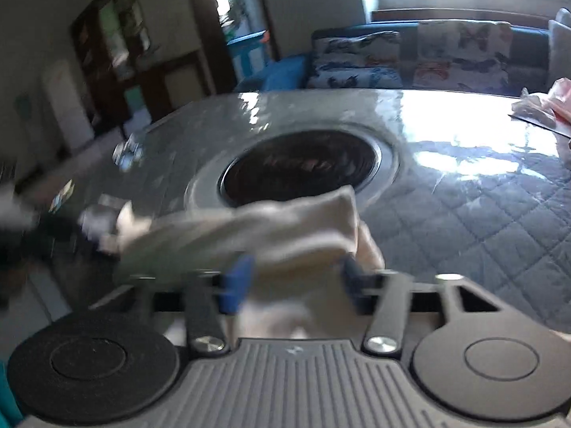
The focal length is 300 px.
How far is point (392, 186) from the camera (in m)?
0.336
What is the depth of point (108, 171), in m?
0.603
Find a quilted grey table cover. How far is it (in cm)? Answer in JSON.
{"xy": [490, 197], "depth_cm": 27.6}
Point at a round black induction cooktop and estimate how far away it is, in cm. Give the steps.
Location: (309, 163)
Edge pixels: (221, 176), (380, 153)
Apparent size = √((380 - 221)² + (176 - 153)²) = 161 px
True size ≈ 24.4 cm
Depth = focal length × true size / apparent size = 300 × 24.4 / 161 = 45.5 cm
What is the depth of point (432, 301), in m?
0.075
